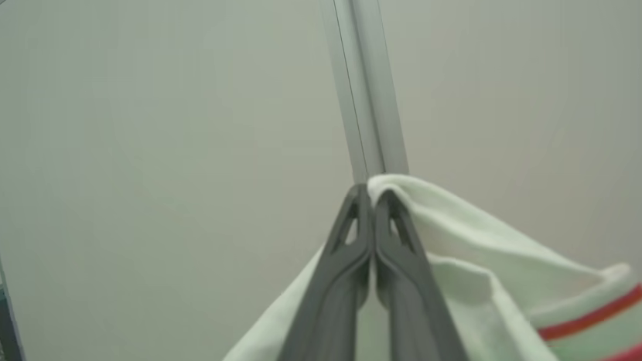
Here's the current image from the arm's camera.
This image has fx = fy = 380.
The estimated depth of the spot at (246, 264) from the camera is 55.1 cm.
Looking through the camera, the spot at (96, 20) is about 65.9 cm away.
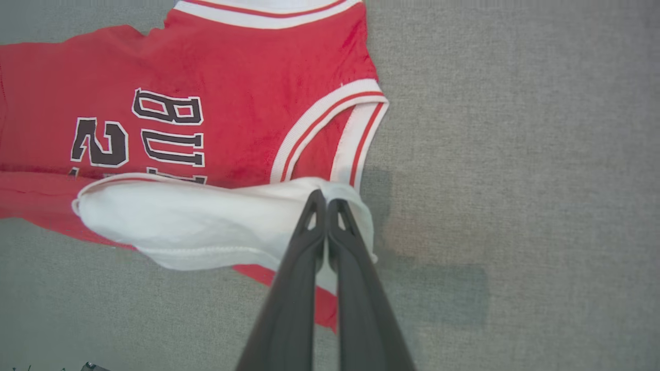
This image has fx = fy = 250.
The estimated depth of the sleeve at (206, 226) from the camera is 11.1 cm.
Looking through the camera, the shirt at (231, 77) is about 20.1 cm away.
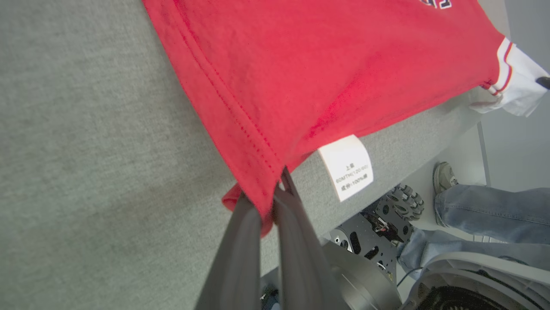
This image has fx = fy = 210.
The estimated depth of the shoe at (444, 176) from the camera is 119.9 cm.
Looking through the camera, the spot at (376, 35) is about 18.5 cm away.
